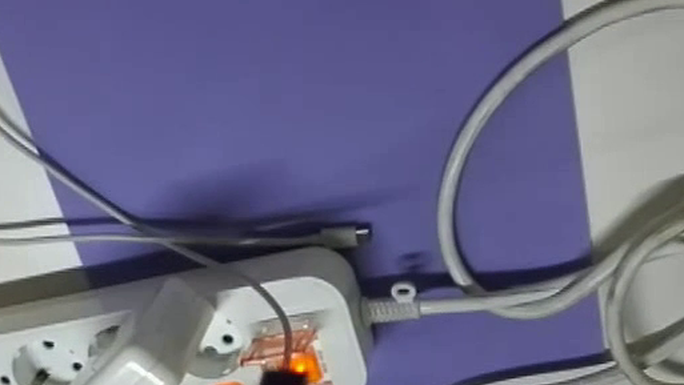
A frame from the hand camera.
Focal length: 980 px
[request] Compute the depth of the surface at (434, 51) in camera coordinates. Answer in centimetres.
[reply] 45.5cm
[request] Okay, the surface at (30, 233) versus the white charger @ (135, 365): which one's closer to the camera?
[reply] The white charger @ (135, 365)
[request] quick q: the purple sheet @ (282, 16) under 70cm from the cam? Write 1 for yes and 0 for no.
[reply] 1
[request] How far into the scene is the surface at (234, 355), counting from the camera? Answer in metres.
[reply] 0.479m
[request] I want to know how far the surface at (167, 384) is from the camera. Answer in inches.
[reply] 15.8in
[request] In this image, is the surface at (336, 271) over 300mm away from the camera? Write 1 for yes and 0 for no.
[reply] 1
